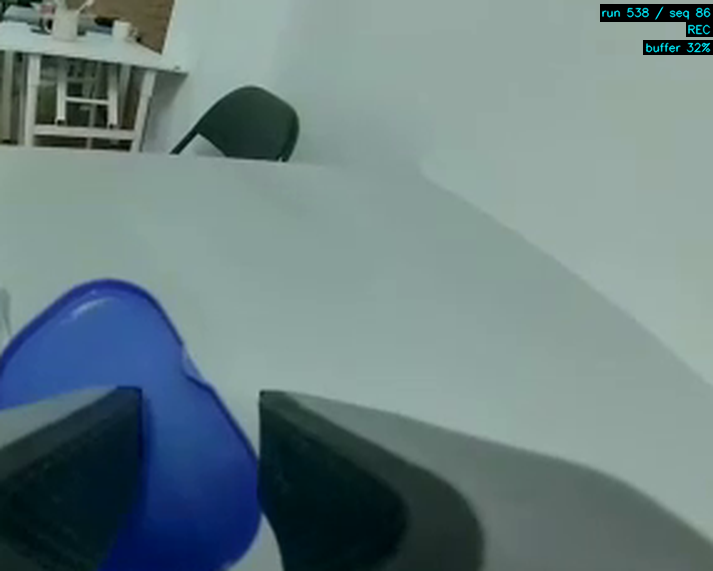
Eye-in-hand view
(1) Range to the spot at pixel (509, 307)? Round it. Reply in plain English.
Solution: The distance from the camera to the spot at pixel (509, 307) is 41 centimeters.
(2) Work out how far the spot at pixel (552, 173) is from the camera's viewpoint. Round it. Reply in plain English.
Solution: Along the camera's viewing axis, the spot at pixel (552, 173) is 60 centimeters out.
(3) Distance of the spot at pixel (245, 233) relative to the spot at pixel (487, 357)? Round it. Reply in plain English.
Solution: Taking depth into account, the spot at pixel (487, 357) and the spot at pixel (245, 233) are 22 centimeters apart.
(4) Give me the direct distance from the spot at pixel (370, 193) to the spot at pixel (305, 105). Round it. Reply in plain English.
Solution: The segment joining the spot at pixel (370, 193) and the spot at pixel (305, 105) has a length of 52 centimeters.
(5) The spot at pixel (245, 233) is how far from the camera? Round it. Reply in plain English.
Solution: Measured from the camera, the spot at pixel (245, 233) is 30 centimeters away.
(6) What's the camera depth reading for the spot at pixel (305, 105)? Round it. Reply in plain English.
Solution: Measured from the camera, the spot at pixel (305, 105) is 90 centimeters away.
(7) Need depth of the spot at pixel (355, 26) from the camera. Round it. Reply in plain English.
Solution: The spot at pixel (355, 26) has a depth from the camera of 76 centimeters.
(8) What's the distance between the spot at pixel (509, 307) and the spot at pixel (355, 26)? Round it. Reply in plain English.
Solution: Measured in 3D, the distance from the spot at pixel (509, 307) to the spot at pixel (355, 26) is 71 centimeters.
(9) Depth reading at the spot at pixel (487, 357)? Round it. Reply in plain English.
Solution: The spot at pixel (487, 357) is at a depth of 32 centimeters.
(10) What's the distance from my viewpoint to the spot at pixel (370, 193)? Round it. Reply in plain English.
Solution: In camera coordinates, the spot at pixel (370, 193) has a depth of 53 centimeters.
